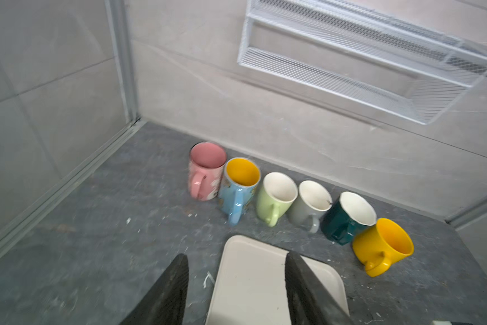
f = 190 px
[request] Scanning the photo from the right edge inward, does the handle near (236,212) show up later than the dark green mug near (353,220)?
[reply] yes
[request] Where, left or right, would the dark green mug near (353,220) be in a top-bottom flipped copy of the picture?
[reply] right
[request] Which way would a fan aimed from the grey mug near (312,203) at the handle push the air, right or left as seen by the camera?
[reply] left
